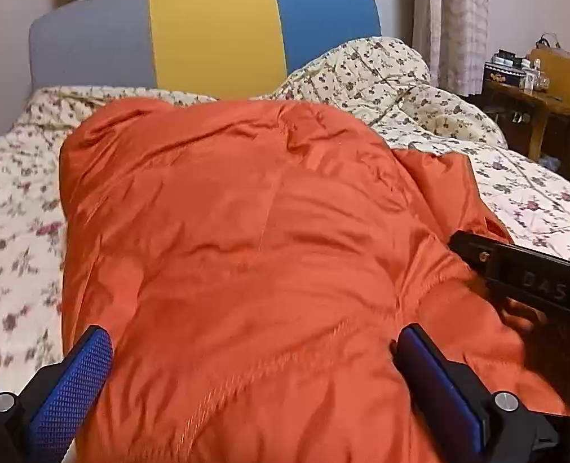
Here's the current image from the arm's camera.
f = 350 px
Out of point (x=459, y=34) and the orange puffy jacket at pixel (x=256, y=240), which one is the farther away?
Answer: Point (x=459, y=34)
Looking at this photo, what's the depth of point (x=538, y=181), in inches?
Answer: 16.5 in
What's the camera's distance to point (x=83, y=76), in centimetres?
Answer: 79.4 cm
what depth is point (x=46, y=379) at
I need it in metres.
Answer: 0.069 m
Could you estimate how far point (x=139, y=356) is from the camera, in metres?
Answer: 0.098 m
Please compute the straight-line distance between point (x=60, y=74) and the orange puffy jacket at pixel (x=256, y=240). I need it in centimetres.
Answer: 100.3 cm
